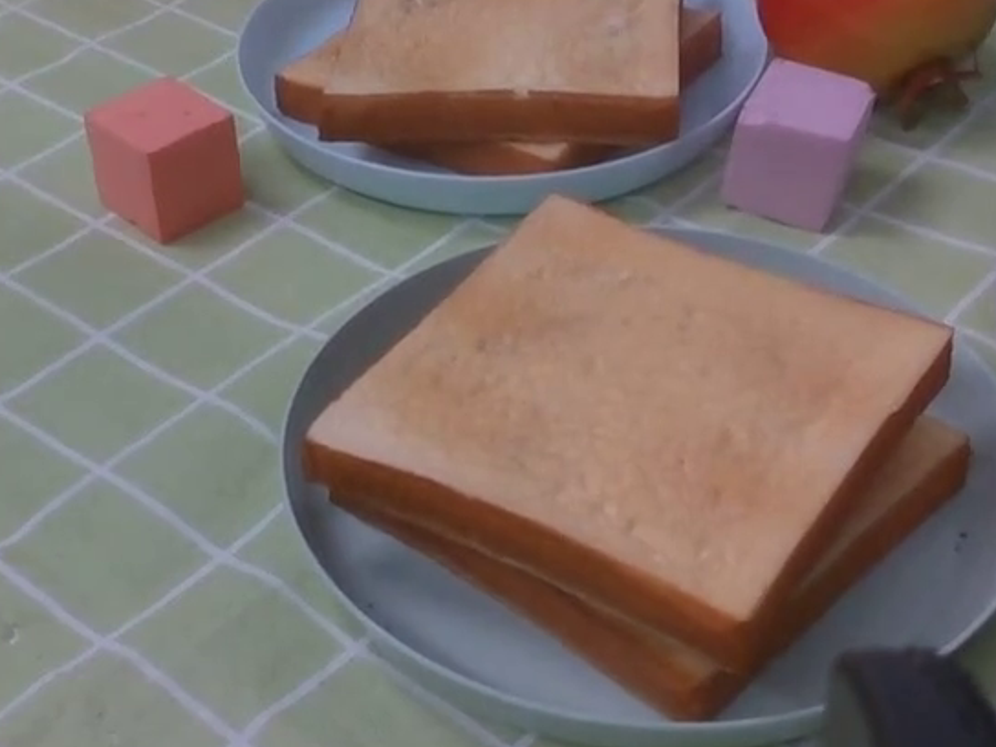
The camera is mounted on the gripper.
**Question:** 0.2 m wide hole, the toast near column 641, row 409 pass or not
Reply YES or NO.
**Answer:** YES

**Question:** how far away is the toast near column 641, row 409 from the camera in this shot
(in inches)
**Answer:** Maybe 15.4 in.

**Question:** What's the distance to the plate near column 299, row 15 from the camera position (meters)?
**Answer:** The depth is 0.631 m.

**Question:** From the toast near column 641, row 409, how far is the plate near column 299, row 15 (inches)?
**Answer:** 11.6 in

